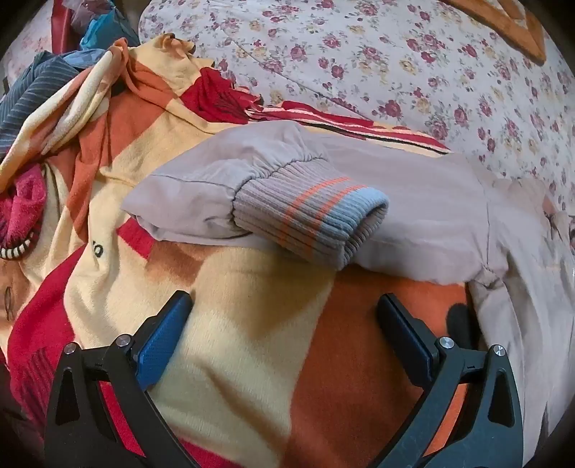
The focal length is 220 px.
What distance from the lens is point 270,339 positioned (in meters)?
0.09

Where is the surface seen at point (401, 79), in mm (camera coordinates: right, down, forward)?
(167, -223, 225)

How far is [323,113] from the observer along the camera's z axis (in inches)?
10.82

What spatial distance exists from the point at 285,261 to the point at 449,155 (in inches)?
10.23

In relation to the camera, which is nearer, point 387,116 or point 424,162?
point 424,162

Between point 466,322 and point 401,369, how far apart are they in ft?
0.19

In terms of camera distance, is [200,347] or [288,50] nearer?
[200,347]

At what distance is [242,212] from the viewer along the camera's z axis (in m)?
0.09

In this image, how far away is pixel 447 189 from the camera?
5.95 inches

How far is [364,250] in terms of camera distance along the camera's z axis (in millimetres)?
118

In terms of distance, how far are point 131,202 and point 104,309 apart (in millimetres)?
76

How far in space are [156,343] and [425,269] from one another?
0.14 meters

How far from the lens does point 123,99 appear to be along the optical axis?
186 mm

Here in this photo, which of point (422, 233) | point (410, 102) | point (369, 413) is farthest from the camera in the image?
point (410, 102)

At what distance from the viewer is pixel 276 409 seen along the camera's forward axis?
0.231ft

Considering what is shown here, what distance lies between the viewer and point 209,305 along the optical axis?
0.10 meters

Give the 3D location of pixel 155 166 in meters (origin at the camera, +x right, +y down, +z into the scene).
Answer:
(-0.145, -0.078, 0.211)

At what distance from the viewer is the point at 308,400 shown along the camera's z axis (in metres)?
0.07

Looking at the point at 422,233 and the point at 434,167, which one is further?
the point at 434,167

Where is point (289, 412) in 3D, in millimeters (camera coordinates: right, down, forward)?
(2, 73, 71)

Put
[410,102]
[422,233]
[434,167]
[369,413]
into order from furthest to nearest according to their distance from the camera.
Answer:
[410,102]
[434,167]
[422,233]
[369,413]

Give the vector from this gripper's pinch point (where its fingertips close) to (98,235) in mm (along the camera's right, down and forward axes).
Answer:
(-151, -35, 3)

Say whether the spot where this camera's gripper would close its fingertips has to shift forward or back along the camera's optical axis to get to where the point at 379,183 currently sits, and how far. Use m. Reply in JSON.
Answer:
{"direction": "forward", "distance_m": 0.026}

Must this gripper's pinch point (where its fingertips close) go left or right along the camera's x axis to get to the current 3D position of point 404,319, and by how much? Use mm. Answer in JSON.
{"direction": "right", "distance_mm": 54}

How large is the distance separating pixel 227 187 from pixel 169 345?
0.07 metres

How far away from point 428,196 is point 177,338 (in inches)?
7.49

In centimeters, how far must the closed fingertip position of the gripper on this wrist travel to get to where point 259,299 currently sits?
3.0
